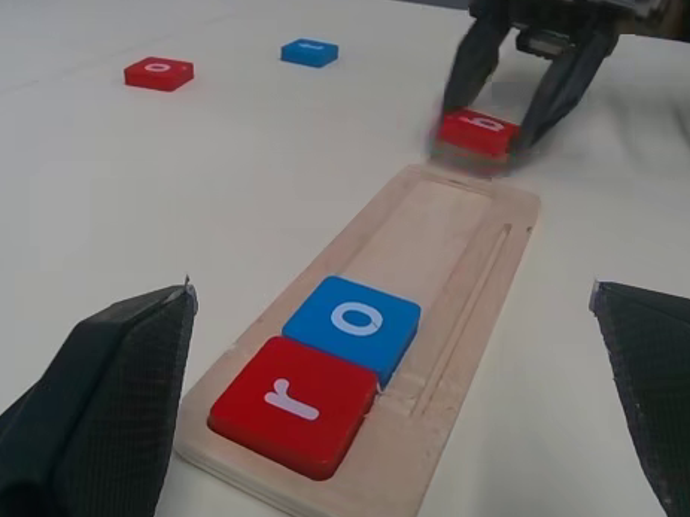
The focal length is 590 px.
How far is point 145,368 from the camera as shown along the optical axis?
80 mm

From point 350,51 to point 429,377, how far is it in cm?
34.4

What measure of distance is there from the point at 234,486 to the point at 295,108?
244 millimetres

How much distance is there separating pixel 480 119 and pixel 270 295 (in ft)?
0.47

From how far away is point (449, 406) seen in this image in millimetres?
159

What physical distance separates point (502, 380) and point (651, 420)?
0.09 metres

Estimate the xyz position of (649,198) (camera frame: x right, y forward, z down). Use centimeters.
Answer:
(14.3, 27.6, -2.8)

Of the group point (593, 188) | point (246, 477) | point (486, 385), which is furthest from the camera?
point (593, 188)

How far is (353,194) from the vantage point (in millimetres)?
259

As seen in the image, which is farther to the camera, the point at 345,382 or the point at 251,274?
the point at 251,274

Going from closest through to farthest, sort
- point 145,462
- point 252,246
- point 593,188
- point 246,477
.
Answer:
point 145,462 → point 246,477 → point 252,246 → point 593,188

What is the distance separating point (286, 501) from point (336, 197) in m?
0.15

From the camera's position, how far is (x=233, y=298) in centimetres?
19.6

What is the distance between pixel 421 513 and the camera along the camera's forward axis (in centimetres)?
13.5

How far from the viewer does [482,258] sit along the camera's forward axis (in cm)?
22.4

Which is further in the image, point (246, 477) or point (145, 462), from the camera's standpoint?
point (246, 477)

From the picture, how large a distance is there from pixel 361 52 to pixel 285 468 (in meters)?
0.38

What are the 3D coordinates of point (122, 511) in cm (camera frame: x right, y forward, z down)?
(-2.7, 7.2, 3.1)

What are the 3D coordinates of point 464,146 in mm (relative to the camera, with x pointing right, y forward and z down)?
(57, 281, -53)

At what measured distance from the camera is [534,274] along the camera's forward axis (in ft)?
0.72

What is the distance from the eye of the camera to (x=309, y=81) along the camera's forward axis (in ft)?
1.27

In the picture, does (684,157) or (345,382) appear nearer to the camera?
(345,382)

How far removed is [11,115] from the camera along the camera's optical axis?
30.9 centimetres
